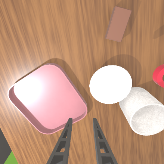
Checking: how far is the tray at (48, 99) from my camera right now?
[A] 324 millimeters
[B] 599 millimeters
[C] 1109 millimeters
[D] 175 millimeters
A
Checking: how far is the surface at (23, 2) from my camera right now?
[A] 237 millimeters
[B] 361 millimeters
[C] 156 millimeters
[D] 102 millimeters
A
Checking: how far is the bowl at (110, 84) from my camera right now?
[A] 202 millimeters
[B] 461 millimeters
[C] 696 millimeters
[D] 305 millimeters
D
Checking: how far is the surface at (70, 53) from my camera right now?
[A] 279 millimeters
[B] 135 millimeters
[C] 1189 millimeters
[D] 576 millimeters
A
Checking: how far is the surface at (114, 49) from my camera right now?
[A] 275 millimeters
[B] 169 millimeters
A
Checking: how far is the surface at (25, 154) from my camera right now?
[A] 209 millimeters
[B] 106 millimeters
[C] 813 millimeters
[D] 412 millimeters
D
